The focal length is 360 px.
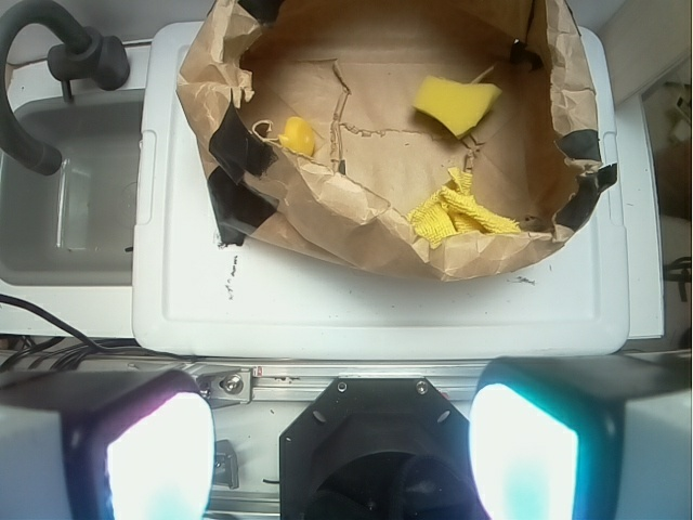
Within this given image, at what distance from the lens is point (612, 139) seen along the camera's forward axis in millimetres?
294

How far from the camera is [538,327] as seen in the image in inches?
11.25

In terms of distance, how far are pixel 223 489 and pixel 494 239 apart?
11.38 inches

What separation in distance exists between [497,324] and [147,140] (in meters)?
0.343

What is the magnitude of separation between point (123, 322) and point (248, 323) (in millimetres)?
122

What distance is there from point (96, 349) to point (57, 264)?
95 mm

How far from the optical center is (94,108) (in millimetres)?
342

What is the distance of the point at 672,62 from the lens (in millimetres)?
223

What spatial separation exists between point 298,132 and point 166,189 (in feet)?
0.426

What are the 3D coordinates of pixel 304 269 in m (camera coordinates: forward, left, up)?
(0.297, 0.020, -0.003)

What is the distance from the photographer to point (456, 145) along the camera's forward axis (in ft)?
0.985

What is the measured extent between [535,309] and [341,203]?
0.206 metres

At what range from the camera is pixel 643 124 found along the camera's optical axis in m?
0.295

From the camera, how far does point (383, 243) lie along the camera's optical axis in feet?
0.611

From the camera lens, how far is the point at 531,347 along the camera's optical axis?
0.933 ft

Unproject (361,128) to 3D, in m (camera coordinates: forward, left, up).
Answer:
(0.304, -0.027, 0.117)

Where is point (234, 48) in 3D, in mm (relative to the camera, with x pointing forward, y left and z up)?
(216, 59, 135)

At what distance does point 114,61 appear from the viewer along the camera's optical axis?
1.029 ft
